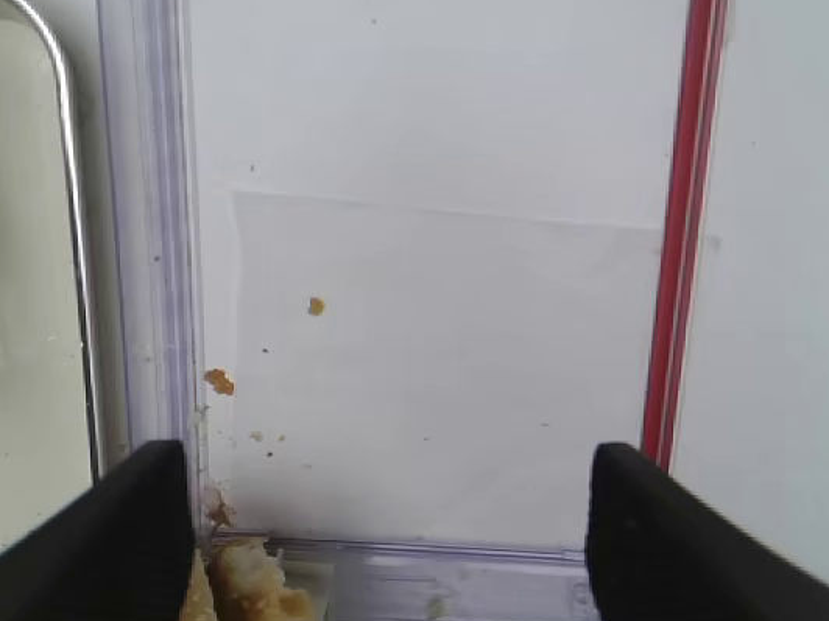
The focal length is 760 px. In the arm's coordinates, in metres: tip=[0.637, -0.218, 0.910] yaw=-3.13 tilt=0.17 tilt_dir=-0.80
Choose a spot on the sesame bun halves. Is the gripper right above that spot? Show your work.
Sesame bun halves: at (256, 618)
Spot straight below the gripper: (435, 287)
Error right in the picture ≈ -0.044 m
Error up in the picture ≈ -0.078 m
Picture right, in the arm's axes = (cos(yaw), sin(yaw)) = (cos(-3.13), sin(-3.13)) = (-1.000, -0.012)
Picture up, in the arm's axes = (-sin(yaw), cos(yaw)) = (0.012, -1.000)
Move = error right × picture right + error up × picture up = -0.044 × (-1.000, -0.012) + (-0.078) × (0.012, -1.000) = (0.043, 0.079) m
New position = tip + move = (0.637, -0.218) + (0.043, 0.079) = (0.680, -0.139) m
Length of the move = √(0.043² + 0.079²) = 0.090 m
Lined up (within 0.02 m)? 0.090 ≥ 0.02, so no
